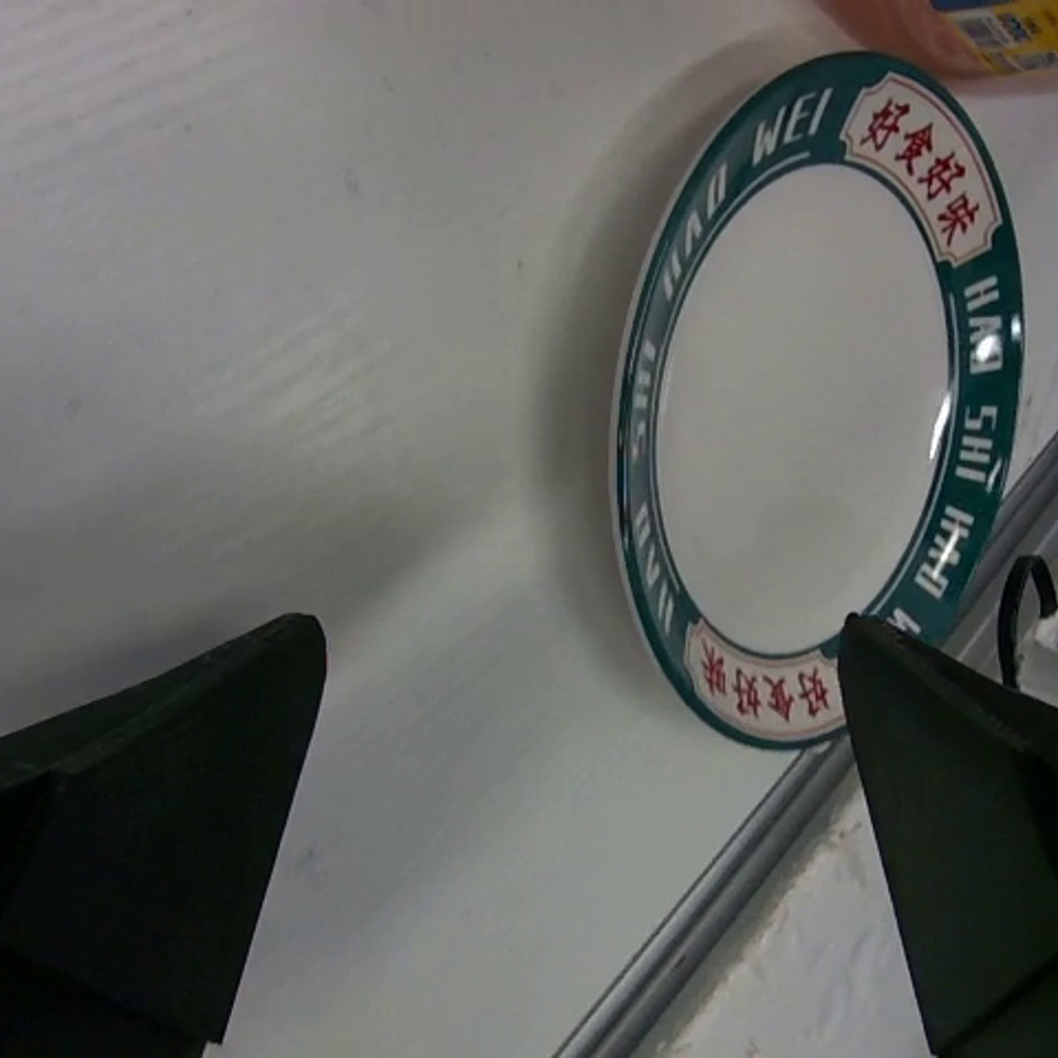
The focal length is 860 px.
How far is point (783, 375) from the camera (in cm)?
24.2
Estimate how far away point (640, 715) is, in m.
0.233
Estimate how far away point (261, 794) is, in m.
0.125
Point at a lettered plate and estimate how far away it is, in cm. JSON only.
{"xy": [818, 384], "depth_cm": 25.4}
